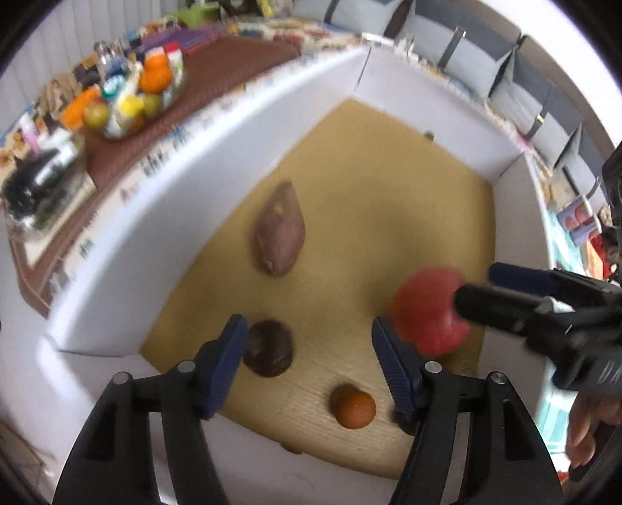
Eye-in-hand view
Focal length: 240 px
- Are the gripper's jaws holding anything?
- No, the gripper's jaws are open and empty.
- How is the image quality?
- Well lit but slightly blurry
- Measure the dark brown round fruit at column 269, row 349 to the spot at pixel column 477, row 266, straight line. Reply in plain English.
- Going straight from the dark brown round fruit at column 269, row 349 to the spot at pixel column 477, row 266 covers 26 cm.
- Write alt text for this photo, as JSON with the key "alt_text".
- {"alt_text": "An open gripper above a white-walled box with a tan floor, holding several fruit- and vegetable-like items."}
